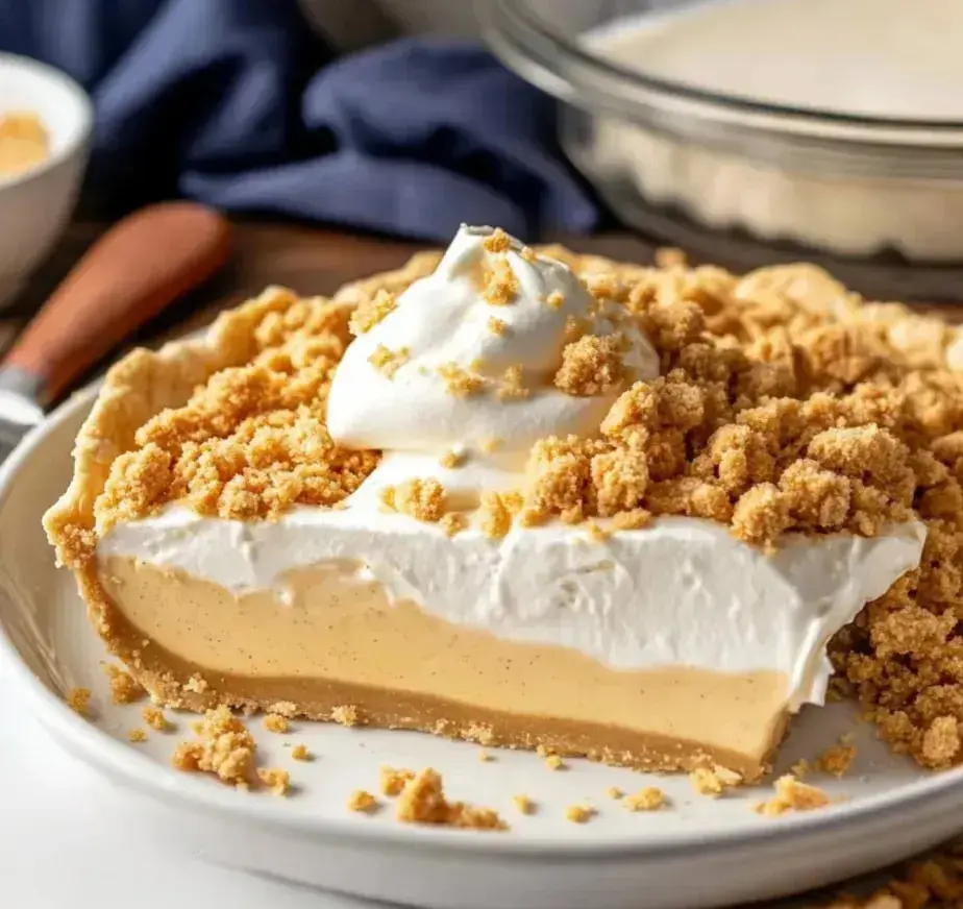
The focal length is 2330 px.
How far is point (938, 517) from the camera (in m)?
0.346
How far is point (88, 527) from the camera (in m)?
0.347
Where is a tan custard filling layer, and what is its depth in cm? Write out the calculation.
Position in the image: (434, 661)
Edges: (105, 588), (783, 723)
Size in pixels = √((783 - 105)² + (723 - 588)²) = 691 px
Actual size ≈ 10.2 cm
Depth = focal length · actual size / size in pixels = 2330 · 10.2 / 691 = 34.4 cm
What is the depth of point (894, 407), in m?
0.357
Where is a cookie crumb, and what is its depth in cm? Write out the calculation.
Position in the image: (439, 808)
Edges: (400, 793), (507, 828)
Size in pixels = √((507 - 400)² + (828 - 793)²) = 113 px
Actual size ≈ 1.5 cm
Depth = focal length · actual size / size in pixels = 2330 · 1.5 / 113 = 30.9 cm
